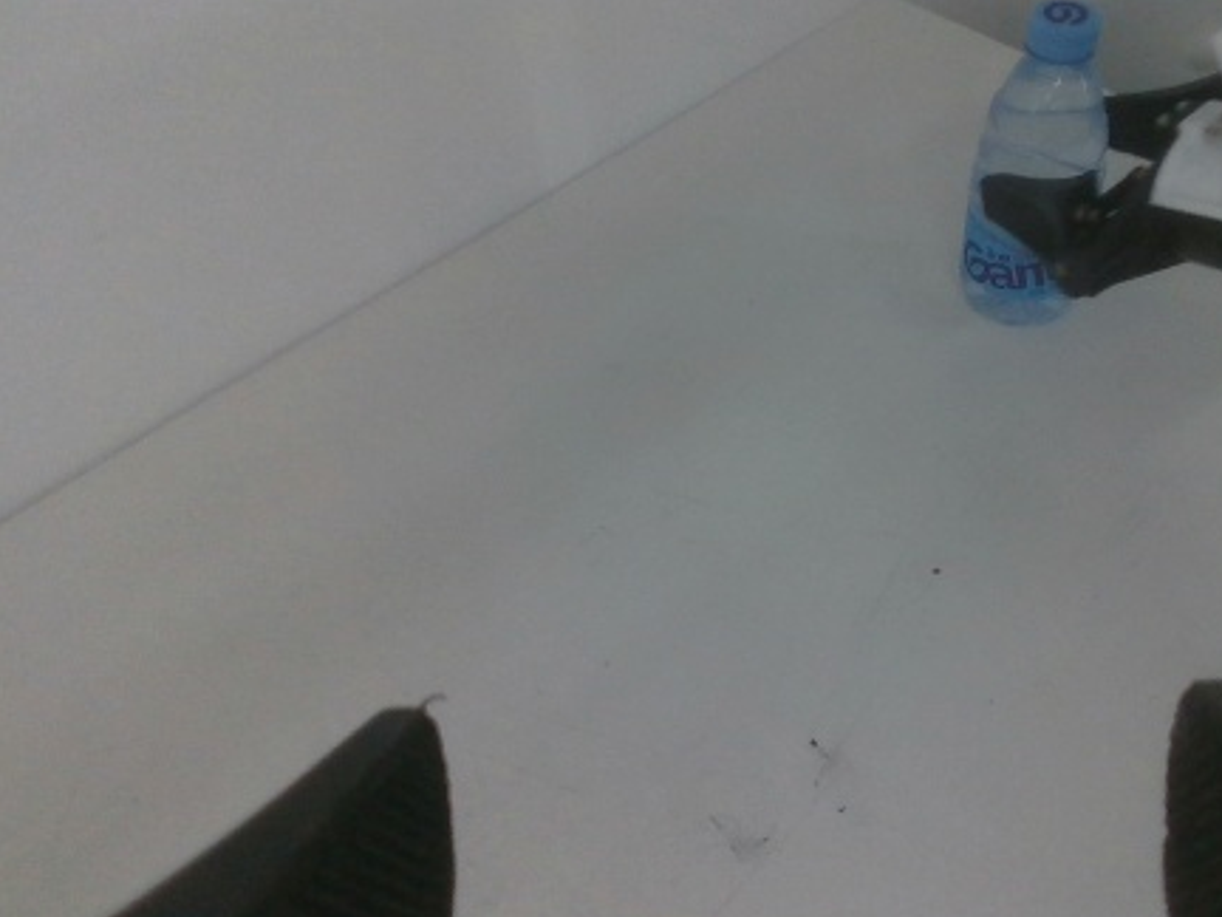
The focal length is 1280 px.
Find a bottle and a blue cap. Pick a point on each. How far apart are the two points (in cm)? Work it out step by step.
Bottle: at (1042, 140), depth: about 58.5 cm
Blue cap: at (1067, 24), depth: about 55.9 cm
Offset in the image plane: about 4.4 cm
Depth offset = 58.5 - 55.9 = 2.6 cm
Distance = sqrt(offset in the image plane^2 + depth offset^2) = sqrt(4.4^2 + 2.6^2) = 5.1 cm
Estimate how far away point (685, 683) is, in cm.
54.3
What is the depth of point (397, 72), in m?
0.64
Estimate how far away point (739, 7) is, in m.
0.79
